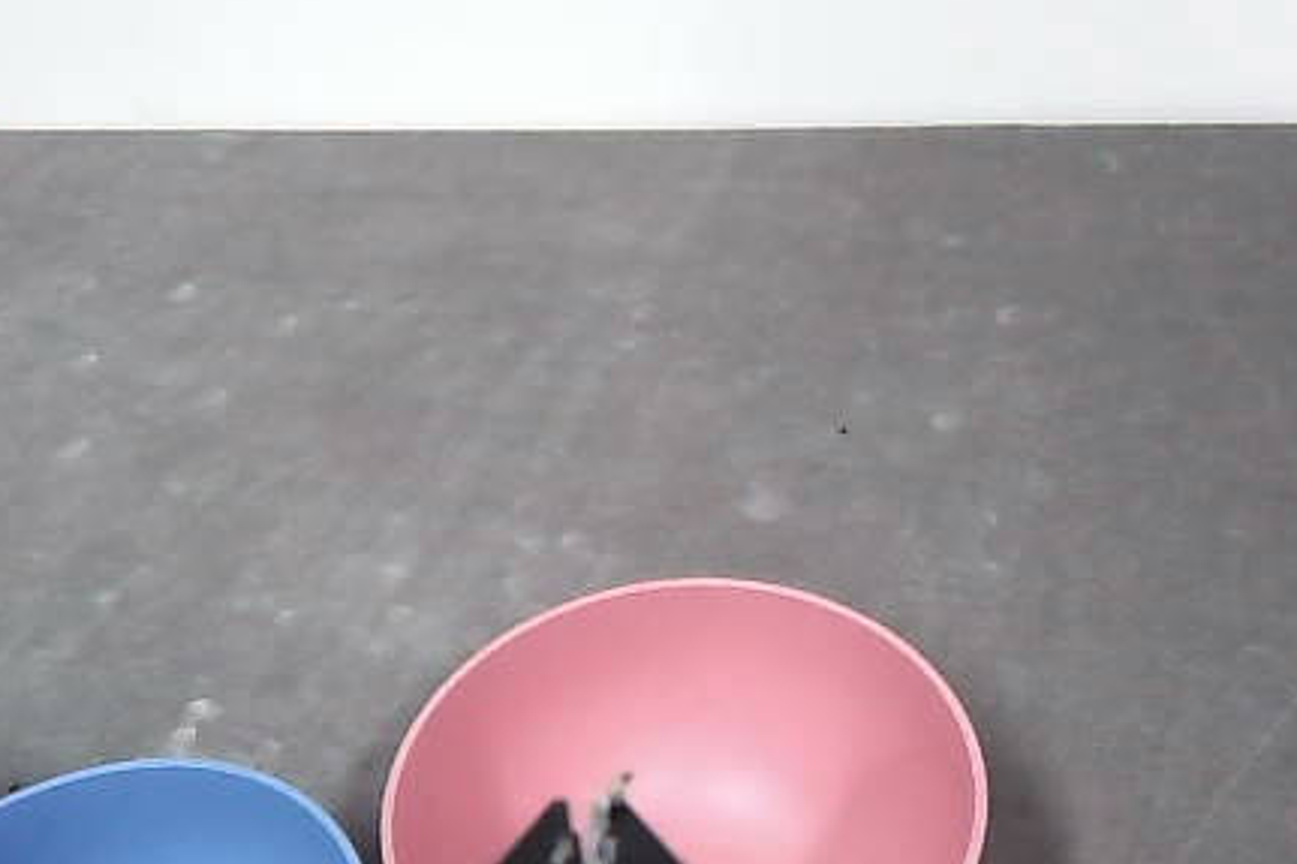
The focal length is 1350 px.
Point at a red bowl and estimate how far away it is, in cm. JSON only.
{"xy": [792, 745], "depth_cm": 39.7}
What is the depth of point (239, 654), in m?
0.495
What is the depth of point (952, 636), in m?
0.458
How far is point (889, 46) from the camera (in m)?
0.736
